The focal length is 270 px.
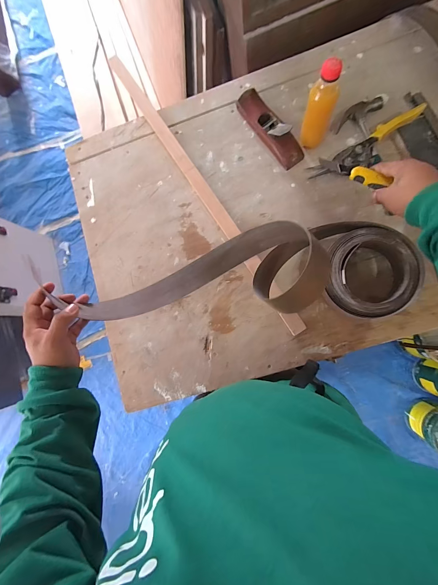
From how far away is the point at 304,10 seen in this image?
2.042ft

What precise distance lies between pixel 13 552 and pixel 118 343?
371 mm

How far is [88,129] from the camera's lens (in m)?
1.517

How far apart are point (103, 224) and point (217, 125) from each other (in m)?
0.353

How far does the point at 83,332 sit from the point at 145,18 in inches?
57.48

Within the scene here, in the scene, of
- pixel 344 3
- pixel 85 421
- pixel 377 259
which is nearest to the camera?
pixel 85 421

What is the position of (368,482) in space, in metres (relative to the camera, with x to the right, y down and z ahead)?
(0.106, 0.134, 0.194)

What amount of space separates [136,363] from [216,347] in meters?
0.184

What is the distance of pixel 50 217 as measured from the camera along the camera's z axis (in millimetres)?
1510

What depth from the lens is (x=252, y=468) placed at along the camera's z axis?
22.7cm

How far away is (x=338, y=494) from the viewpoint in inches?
7.23

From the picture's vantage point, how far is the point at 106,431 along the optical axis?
1.370 metres

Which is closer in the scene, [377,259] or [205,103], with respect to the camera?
[377,259]

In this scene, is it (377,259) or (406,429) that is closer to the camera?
(377,259)

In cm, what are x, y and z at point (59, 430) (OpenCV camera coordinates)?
(-20.7, 18.0, 35.7)

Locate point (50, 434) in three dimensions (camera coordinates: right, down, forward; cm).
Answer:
(-21.6, 18.2, 35.1)

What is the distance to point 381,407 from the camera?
3.883ft

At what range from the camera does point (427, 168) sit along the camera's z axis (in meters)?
0.390

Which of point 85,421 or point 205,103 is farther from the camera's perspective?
point 205,103

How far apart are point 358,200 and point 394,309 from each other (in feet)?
0.779

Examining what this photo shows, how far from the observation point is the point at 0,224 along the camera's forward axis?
3.862 ft

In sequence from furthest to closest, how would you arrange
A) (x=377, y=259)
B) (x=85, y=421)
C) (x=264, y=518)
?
(x=377, y=259) → (x=85, y=421) → (x=264, y=518)

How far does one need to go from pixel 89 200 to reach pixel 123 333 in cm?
33.3
